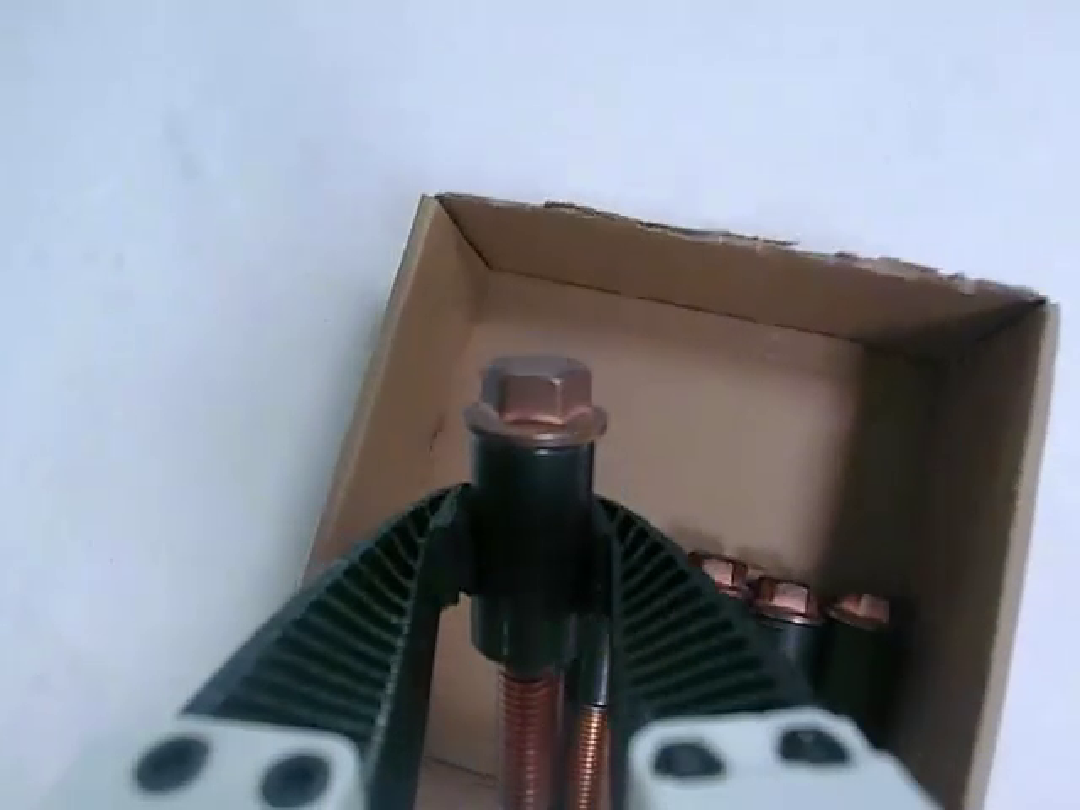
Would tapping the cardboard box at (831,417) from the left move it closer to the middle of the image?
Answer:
No
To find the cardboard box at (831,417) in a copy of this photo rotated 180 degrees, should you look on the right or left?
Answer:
Left
